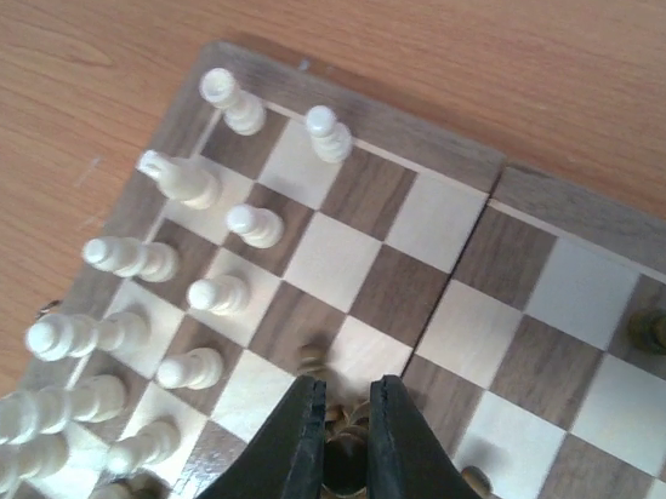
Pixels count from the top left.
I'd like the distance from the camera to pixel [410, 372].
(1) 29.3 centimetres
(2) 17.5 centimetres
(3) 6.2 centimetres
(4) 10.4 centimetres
(2)
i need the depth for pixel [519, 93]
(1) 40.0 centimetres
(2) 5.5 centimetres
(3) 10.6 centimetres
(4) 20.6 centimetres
(4)
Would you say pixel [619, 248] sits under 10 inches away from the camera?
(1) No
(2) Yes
(2)
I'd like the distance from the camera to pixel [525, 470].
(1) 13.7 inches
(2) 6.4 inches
(2)
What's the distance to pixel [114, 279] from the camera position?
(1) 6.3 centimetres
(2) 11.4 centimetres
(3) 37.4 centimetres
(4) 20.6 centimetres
(4)
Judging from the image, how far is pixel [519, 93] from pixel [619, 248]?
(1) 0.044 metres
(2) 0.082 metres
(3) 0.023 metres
(2)
